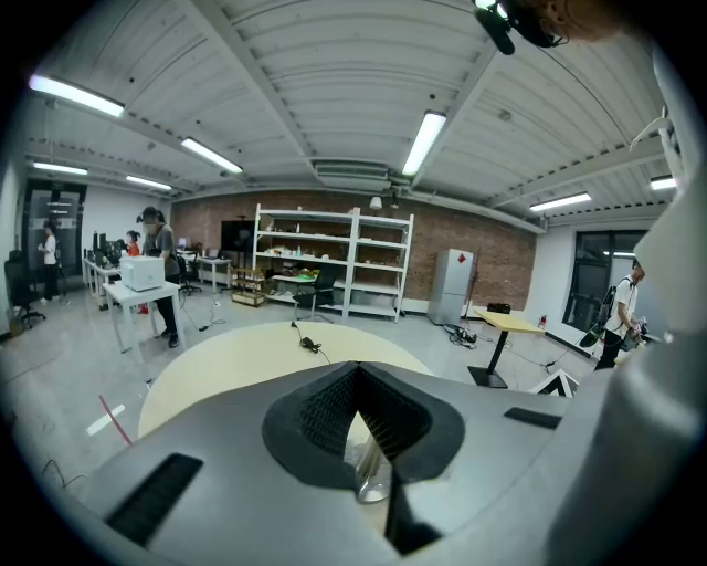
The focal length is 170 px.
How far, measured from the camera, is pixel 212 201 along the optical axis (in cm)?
347.5

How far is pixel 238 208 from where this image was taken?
347.3 centimetres

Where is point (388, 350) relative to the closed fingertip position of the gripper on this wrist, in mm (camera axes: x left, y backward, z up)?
(-145, -617, -269)

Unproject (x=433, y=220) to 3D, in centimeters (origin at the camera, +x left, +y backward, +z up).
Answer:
(-168.7, -328.0, 130.4)

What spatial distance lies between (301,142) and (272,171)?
1.473 metres

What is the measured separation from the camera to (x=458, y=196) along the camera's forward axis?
3215 millimetres

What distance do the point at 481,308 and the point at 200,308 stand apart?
5.838 metres

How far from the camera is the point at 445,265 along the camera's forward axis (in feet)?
9.726

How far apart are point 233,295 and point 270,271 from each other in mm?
887

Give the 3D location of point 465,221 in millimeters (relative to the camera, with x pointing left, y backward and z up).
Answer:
(-2476, -3227, 1335)

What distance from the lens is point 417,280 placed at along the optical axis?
347.9cm

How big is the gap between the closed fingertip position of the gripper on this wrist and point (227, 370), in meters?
0.599

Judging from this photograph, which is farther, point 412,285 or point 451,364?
point 412,285

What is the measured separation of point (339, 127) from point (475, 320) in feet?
15.161

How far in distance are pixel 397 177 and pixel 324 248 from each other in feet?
6.559

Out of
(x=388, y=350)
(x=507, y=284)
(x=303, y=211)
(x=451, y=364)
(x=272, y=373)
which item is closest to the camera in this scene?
(x=272, y=373)

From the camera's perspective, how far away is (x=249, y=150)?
218.2 cm

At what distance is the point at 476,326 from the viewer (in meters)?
3.022

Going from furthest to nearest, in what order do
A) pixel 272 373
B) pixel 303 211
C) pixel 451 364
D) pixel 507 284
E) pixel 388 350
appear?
pixel 507 284
pixel 303 211
pixel 451 364
pixel 388 350
pixel 272 373

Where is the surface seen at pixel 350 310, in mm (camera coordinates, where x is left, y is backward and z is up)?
(78, -2996, -527)

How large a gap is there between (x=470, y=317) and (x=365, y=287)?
2700 millimetres

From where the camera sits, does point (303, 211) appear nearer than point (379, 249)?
Yes

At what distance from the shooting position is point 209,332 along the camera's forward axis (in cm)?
171.9

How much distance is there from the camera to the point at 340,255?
133.24 inches

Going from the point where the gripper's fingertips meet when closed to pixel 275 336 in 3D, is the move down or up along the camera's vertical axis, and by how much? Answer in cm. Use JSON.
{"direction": "down", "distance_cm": 20.6}

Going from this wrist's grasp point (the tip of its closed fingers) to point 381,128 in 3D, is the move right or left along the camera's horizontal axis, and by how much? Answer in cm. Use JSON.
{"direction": "right", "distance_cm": 33.4}
